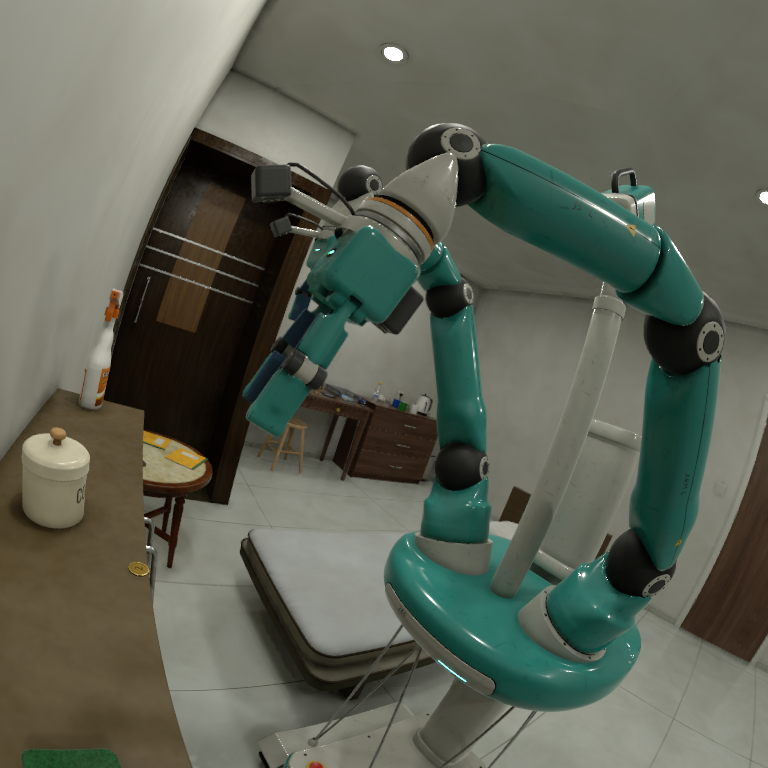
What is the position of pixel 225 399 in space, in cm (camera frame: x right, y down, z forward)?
(-105.8, 10.3, 243.1)

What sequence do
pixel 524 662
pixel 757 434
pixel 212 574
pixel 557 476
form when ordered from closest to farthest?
pixel 524 662 < pixel 557 476 < pixel 212 574 < pixel 757 434

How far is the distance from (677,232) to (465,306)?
83.87 inches

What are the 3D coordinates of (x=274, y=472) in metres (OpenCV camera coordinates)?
(-0.959, 0.775, 3.233)

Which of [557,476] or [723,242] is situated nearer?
[557,476]

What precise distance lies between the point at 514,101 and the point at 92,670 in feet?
7.116

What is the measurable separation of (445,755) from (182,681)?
86.3 cm

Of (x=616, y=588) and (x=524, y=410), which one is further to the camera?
(x=524, y=410)

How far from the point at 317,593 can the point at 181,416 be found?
66.52 inches

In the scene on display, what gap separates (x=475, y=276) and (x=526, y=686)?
4.583 m

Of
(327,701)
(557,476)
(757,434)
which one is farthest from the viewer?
(757,434)

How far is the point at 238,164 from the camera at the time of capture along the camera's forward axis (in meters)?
1.921

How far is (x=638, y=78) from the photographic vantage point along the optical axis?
0.929 m

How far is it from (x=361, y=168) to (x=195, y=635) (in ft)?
5.201

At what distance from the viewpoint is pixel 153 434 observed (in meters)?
1.682

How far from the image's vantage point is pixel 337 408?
3.433m

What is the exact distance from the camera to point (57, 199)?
33.8 cm

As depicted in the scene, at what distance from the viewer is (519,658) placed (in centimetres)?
41.4

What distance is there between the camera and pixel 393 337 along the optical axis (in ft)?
14.123

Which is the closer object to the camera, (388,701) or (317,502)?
(388,701)

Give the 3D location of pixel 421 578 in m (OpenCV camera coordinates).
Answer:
(0.062, 0.322, 0.582)

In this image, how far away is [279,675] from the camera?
3.648 feet

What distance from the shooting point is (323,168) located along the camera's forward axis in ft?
7.049
